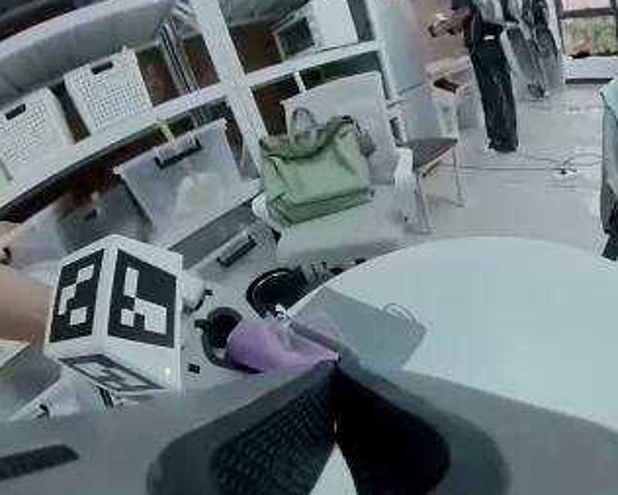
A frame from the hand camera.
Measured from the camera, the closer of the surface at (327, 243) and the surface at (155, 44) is the surface at (327, 243).
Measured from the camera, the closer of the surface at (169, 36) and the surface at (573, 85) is the surface at (169, 36).
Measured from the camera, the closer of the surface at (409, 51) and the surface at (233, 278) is the surface at (233, 278).
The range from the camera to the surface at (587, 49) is 9.1 ft.
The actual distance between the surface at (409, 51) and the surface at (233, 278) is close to 6.1 ft.
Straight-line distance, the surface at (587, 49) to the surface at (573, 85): 2.7 ft.
